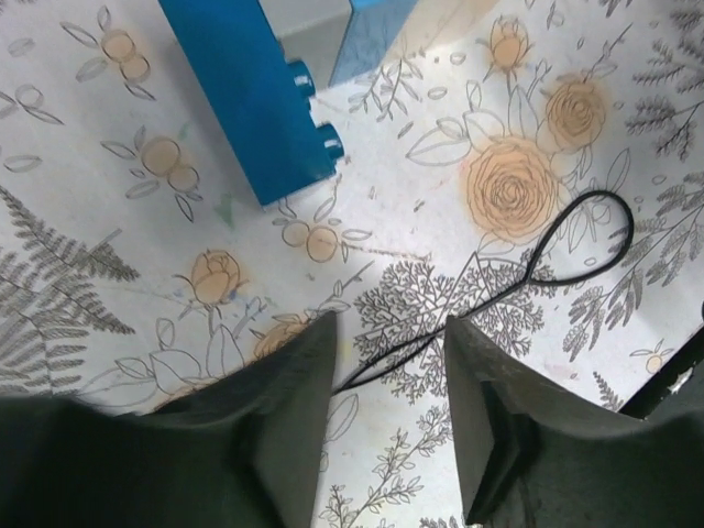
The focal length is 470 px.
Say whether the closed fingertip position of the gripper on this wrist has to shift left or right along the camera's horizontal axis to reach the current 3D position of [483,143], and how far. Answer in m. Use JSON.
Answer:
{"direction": "right", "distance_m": 0.039}

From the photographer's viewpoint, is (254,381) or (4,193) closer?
(254,381)

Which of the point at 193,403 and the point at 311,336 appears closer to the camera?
the point at 193,403

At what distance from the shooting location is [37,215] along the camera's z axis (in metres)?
0.16

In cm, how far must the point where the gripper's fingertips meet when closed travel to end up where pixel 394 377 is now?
4.1

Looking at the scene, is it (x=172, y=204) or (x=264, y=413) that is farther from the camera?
(x=172, y=204)

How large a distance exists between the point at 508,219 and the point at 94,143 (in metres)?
0.15

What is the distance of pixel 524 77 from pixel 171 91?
130mm

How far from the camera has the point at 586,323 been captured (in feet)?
0.63

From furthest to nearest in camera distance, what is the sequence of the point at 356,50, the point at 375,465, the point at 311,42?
the point at 375,465, the point at 356,50, the point at 311,42

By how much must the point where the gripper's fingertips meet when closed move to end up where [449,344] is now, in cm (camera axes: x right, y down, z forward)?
(1.8, 0.5, -0.5)

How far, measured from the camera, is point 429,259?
0.592 ft

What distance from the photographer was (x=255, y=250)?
0.17 metres

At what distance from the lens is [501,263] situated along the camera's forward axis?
7.26 inches

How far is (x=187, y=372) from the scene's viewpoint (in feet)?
0.56

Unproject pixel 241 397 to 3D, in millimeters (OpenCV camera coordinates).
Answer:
(-19, 23, 84)

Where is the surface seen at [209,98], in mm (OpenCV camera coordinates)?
(-30, -36, 106)

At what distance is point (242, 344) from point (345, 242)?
0.171ft

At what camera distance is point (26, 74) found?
159 millimetres

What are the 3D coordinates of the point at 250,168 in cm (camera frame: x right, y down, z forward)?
(-2.2, -2.1, 10.8)

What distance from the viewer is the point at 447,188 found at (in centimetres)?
17.9

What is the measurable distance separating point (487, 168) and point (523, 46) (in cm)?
5.0

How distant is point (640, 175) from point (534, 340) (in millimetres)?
84

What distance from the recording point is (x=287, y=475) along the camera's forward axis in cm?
8.3

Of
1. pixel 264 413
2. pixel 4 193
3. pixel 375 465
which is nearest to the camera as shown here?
pixel 264 413

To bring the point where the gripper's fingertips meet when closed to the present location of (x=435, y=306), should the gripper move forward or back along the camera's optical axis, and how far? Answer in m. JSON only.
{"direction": "forward", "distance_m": 0.033}

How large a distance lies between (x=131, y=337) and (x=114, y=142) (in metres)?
0.07
